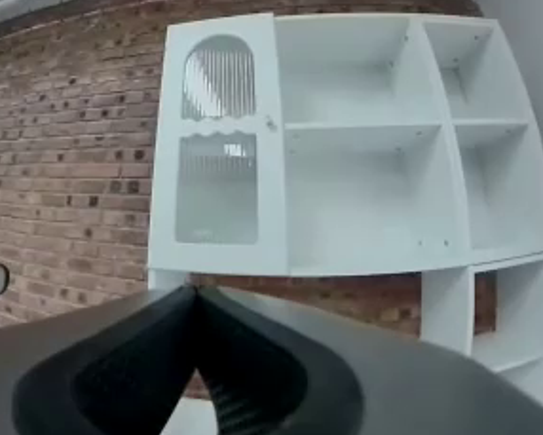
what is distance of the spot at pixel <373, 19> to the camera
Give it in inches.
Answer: 26.3 in
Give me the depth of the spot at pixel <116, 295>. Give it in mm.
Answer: 892 mm
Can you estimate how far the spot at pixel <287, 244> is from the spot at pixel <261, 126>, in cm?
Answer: 25.9 cm
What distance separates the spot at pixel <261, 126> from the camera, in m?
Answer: 0.615 m
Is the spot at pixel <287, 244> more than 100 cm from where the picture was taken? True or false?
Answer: False
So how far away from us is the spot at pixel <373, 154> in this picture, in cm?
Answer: 87.3 cm
